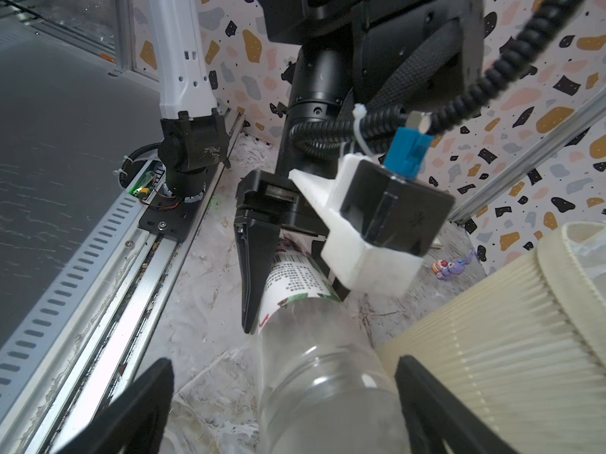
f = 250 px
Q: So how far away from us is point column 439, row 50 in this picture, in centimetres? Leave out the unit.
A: 13.0
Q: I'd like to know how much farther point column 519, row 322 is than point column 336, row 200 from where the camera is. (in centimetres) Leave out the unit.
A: 7.5
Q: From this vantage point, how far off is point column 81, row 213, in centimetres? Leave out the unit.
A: 34.6
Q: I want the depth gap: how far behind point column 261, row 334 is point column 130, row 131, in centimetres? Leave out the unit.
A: 33.4
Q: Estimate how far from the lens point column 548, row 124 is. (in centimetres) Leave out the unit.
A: 65.6
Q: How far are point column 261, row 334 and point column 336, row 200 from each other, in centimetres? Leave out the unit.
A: 7.8
